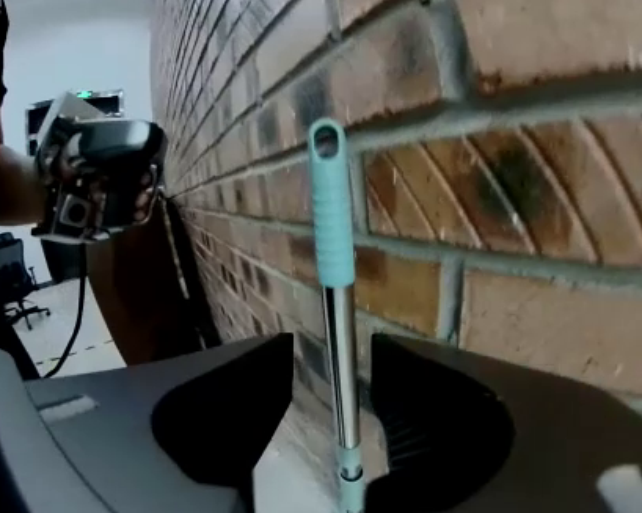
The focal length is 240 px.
> Next, the distance between pixel (545,258) and the teal grip @ (328,200). I need it in centimeters. No need to be exact.
9
> Tell me which of pixel (532,256) and pixel (207,115) is more distant from the lens.
pixel (207,115)
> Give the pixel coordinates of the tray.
Not visible.
> Between pixel (179,184) and pixel (492,316), which is nearer the lens?
pixel (492,316)
